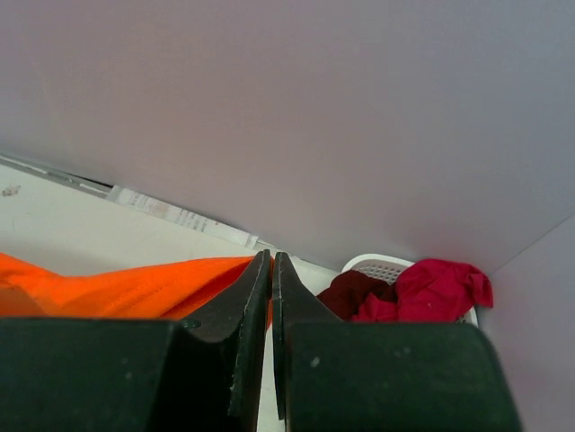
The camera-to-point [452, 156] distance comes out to 46.0 centimetres.
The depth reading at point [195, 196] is 69.4 centimetres.
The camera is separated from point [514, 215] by 50.2 centimetres.
